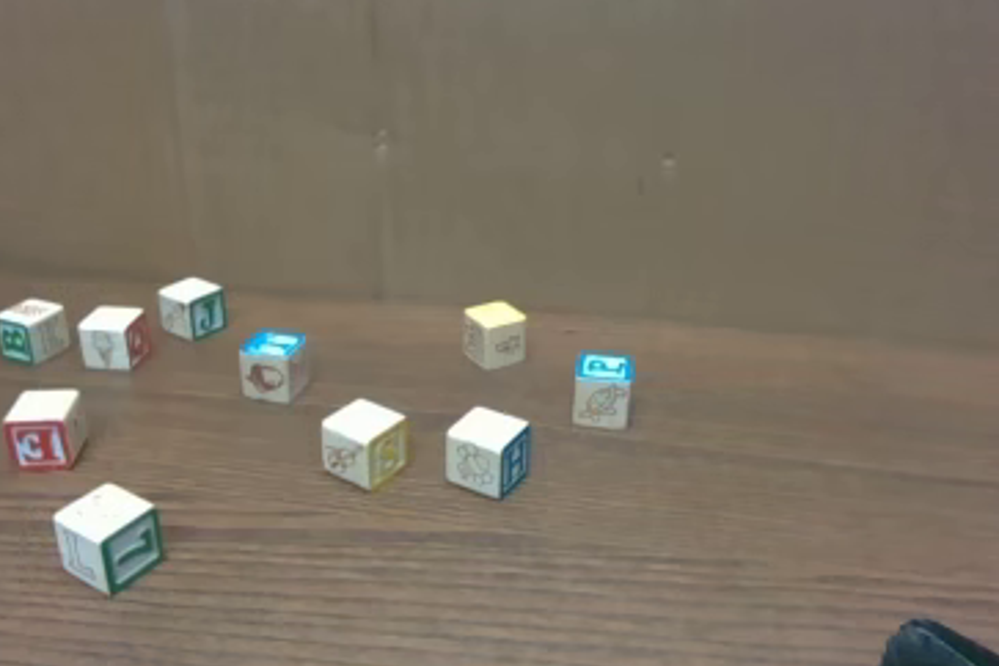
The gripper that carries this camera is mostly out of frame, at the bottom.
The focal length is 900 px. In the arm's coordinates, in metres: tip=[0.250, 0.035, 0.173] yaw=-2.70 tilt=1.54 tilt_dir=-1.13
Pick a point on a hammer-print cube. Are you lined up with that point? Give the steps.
Hammer-print cube: pixel (48, 419)
Going straight down, the gripper lands: below the image
Gap right in the image ≈ -0.202 m
Gap up in the image ≈ 0.308 m
Image right, in the arm's axes = (cos(yaw), sin(yaw)) = (cos(-2.70), sin(-2.70)) = (-0.904, -0.427)
Image up, in the arm's axes = (-sin(yaw), cos(yaw)) = (0.427, -0.904)
Move = gap right × image right + gap up × image up = -0.202 × (-0.904, -0.427) + 0.308 × (0.427, -0.904) = (0.314, -0.192) m
Target = tip + move = (0.250, 0.035) + (0.314, -0.192) = (0.564, -0.157) m
Length of the move = √(0.314² + (-0.192)²) = 0.368 m
Lined up (within 0.02 m)? 0.368 ≥ 0.02, so no
